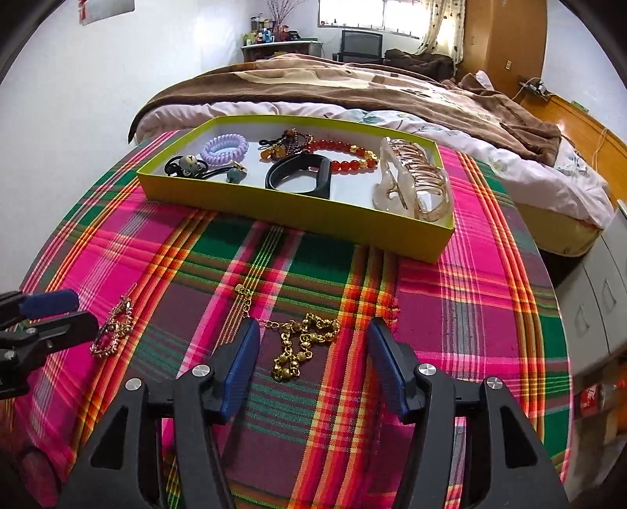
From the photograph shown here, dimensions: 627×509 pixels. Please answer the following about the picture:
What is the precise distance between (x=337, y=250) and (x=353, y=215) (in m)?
0.028

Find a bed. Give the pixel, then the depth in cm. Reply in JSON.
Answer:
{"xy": [353, 90], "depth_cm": 62.8}

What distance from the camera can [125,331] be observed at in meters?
0.117

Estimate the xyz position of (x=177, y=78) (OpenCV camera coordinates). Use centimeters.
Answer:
(-97.4, -133.7, 115.3)

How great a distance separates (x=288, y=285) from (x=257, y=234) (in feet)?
0.162

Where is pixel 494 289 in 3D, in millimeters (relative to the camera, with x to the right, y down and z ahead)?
(133, 19, 138)

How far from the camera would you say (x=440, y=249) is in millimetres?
139

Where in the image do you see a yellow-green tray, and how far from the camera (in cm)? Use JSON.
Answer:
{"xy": [314, 217], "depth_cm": 15.5}

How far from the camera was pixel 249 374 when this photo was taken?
9.5 cm

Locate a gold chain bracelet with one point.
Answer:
(302, 341)

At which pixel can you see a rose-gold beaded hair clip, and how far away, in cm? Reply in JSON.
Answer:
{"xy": [114, 329], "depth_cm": 11.7}

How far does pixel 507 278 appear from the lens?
0.144 meters

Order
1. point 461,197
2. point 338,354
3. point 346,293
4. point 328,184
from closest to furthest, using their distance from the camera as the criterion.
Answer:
1. point 338,354
2. point 346,293
3. point 328,184
4. point 461,197

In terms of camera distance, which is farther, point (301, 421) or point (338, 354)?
point (338, 354)

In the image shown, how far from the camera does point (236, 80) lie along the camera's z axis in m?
0.658

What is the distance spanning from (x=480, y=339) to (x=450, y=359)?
0.091ft

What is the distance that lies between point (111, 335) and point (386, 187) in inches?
9.21

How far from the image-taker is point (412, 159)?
0.493 ft

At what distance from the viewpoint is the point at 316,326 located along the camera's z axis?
12.7cm

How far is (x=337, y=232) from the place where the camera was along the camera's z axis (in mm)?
160

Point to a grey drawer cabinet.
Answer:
(604, 282)
